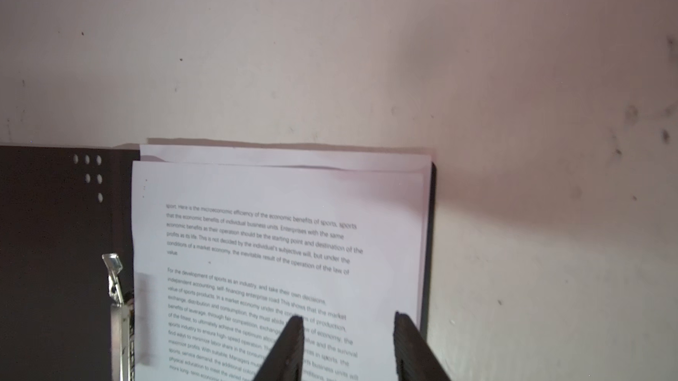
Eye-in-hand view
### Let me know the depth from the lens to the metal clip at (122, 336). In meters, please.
0.216m

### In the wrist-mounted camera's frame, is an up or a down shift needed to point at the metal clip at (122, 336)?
Down

